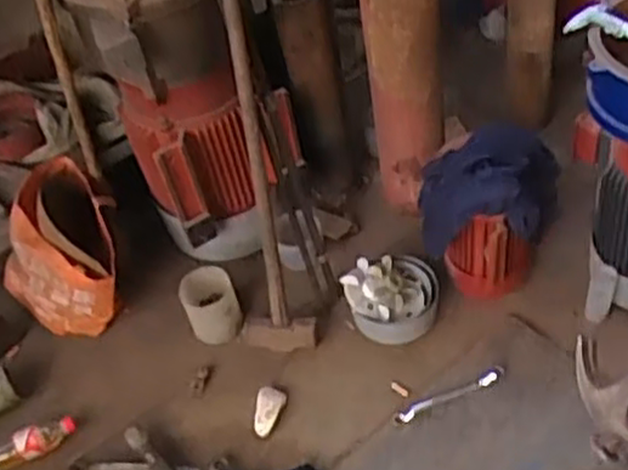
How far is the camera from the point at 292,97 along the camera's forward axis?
172.9 centimetres

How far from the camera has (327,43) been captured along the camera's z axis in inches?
70.10

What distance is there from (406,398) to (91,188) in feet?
2.624

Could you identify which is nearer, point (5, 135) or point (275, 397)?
point (275, 397)

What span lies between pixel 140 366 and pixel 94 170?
1.424 feet

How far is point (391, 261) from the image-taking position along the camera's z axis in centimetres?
172.9

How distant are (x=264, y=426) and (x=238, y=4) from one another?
797 millimetres

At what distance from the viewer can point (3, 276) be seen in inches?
77.01

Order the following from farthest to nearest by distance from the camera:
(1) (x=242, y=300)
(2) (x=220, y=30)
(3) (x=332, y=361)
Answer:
(1) (x=242, y=300) > (3) (x=332, y=361) > (2) (x=220, y=30)

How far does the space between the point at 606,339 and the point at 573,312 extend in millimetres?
138

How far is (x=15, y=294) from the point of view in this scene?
1917 millimetres

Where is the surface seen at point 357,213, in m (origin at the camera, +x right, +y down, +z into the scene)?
(0.106, -0.051, 1.982)

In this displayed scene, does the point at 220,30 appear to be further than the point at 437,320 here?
No

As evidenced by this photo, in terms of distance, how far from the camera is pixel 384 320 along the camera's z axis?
1692 millimetres

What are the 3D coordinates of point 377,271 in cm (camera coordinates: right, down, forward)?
(13.2, 7.6, 170.4)

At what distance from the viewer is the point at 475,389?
161.3 centimetres

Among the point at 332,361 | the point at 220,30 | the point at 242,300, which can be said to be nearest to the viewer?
the point at 220,30

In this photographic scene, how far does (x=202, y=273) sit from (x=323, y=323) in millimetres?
273

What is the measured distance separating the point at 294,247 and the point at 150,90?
1.479 ft

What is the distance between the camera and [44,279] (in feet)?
5.835

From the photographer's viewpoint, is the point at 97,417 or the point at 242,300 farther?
the point at 242,300

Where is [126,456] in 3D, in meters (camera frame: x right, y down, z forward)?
(-0.366, 0.436, 1.637)

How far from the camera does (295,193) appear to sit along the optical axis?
1802 mm
